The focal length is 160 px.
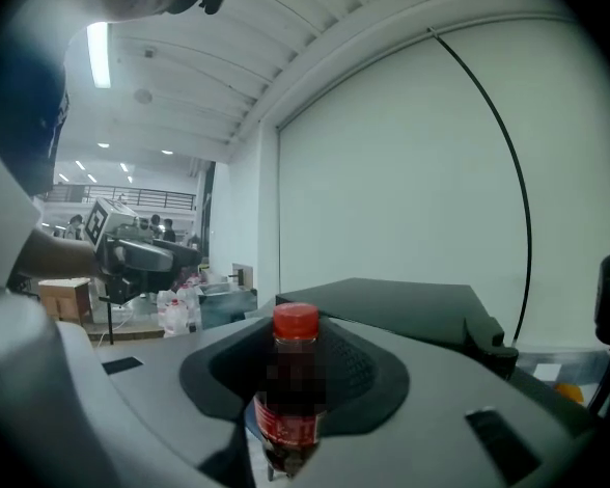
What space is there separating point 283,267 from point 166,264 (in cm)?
133.2

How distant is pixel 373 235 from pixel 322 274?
474 millimetres

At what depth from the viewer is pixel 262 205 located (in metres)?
1.435

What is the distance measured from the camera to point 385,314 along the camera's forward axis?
220mm

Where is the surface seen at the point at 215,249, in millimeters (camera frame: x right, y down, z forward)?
(-1623, 109, 2590)

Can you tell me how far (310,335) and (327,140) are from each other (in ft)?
4.337

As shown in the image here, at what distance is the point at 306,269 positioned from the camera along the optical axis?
4.117 feet

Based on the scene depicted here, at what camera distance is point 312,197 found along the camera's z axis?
1204 mm

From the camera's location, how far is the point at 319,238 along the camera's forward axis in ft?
3.808

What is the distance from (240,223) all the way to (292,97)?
142.8cm

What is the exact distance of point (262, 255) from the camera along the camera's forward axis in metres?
1.421

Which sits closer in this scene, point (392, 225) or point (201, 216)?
point (392, 225)

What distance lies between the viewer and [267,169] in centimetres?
146.3

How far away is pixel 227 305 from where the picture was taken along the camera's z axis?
114.1cm

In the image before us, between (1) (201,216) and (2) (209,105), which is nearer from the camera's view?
(2) (209,105)

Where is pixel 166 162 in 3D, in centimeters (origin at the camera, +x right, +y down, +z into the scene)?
(-531.0, -314.3, 435.5)

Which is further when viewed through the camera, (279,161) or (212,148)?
(212,148)

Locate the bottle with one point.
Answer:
[293,389]
